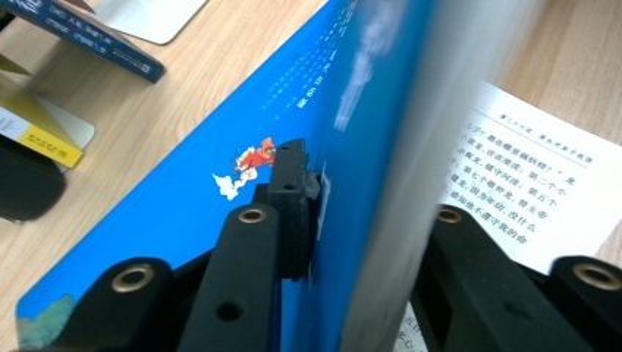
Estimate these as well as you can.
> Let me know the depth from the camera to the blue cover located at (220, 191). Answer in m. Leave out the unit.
0.186
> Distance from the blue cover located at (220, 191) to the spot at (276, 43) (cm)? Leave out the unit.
12.0
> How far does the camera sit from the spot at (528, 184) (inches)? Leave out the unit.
5.9
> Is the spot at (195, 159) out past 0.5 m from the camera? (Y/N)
N
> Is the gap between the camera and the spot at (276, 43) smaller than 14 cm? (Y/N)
N
